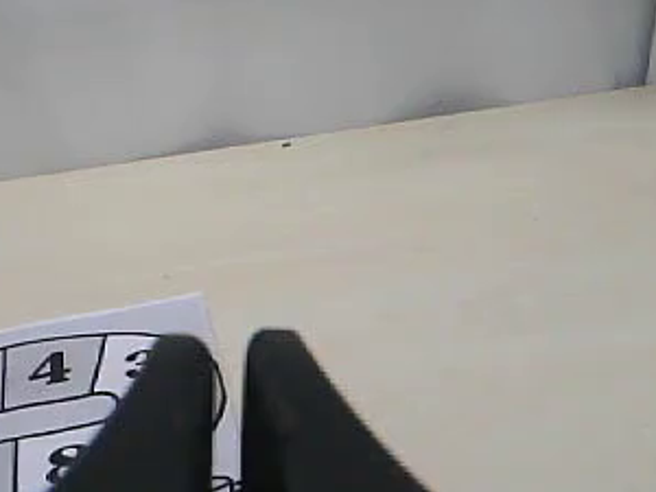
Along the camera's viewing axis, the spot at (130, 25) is 69.0 centimeters out.
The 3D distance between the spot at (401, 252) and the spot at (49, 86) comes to 26.7 centimeters.
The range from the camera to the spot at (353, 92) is 75.5 centimeters.
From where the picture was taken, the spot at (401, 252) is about 59.7 centimeters away.
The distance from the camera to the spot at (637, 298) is 55.1 centimeters.
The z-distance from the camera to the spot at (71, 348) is 52.3 centimeters.
